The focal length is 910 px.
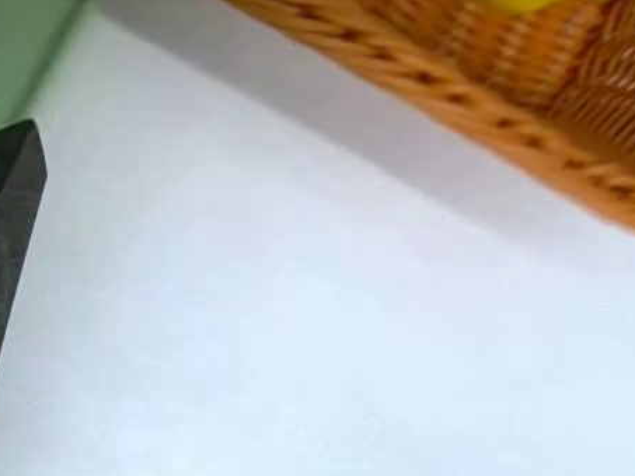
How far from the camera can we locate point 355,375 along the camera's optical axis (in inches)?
14.09

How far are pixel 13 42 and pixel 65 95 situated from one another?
2.5 centimetres

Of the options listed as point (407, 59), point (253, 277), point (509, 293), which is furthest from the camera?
point (509, 293)

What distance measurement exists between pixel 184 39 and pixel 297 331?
0.118m

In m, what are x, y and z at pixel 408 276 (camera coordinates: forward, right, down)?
(0.362, 0.036, 0.015)

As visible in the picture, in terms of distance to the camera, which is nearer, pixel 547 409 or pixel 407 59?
pixel 407 59

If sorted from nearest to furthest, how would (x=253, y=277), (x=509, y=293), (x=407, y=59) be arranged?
(x=407, y=59) < (x=253, y=277) < (x=509, y=293)

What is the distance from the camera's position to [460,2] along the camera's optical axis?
34.6 cm

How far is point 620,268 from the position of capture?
0.389m

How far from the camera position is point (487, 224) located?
1.215 feet

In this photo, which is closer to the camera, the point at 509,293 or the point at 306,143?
the point at 306,143

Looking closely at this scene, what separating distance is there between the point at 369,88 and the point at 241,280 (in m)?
0.089

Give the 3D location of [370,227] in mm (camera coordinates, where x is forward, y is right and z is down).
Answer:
(356, 21, -5)

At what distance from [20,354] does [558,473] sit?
22.3 cm

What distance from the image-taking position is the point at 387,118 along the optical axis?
13.99 inches

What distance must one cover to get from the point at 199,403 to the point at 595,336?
16.8 centimetres

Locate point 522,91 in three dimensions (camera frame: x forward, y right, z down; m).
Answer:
(0.360, 0.081, -0.058)

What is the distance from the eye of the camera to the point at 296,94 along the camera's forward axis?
345mm

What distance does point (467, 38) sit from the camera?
349 millimetres

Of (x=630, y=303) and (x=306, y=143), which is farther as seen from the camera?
(x=630, y=303)

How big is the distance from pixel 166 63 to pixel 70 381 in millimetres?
120

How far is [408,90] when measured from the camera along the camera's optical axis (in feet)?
0.853

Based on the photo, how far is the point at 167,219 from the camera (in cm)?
33.3
